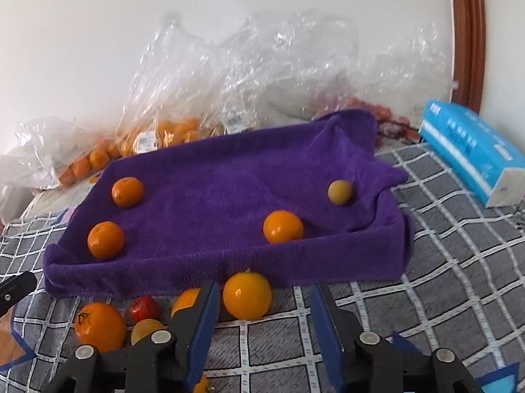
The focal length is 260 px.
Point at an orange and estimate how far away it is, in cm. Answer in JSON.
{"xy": [283, 226], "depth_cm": 20.2}
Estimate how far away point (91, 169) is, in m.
0.41
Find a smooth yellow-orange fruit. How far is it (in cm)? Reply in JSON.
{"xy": [106, 237], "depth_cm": 22.5}
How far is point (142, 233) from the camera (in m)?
0.26
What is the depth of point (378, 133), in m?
0.33
